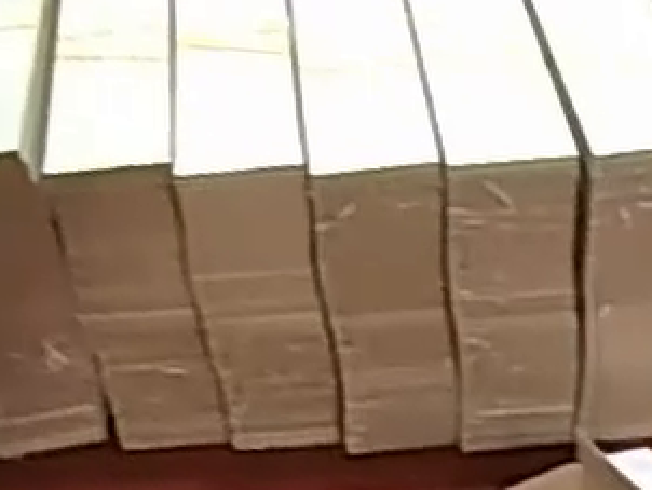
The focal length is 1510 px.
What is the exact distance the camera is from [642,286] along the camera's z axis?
39.8cm

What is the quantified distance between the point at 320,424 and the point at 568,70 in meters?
0.122

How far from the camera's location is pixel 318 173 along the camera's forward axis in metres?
0.371

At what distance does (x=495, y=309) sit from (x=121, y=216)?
0.101 meters

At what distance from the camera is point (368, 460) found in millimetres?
440

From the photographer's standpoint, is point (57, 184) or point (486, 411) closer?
point (57, 184)

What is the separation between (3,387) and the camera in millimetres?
431

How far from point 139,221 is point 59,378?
2.59 inches

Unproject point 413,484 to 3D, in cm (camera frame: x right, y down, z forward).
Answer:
(2.5, 6.7, 43.3)

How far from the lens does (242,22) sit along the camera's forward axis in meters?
0.423

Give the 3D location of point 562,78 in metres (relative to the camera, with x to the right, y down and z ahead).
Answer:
(0.062, -0.043, 0.394)

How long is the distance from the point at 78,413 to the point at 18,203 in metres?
0.082

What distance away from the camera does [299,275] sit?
395 millimetres

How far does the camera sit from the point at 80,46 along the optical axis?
41.6 centimetres

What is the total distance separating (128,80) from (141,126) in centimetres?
2.1

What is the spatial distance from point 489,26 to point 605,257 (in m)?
0.072

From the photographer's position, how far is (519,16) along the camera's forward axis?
419 mm

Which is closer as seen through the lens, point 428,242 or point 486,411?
point 428,242

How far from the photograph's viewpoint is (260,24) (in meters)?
0.422

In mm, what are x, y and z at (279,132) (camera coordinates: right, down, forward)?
(-12, -28, 381)
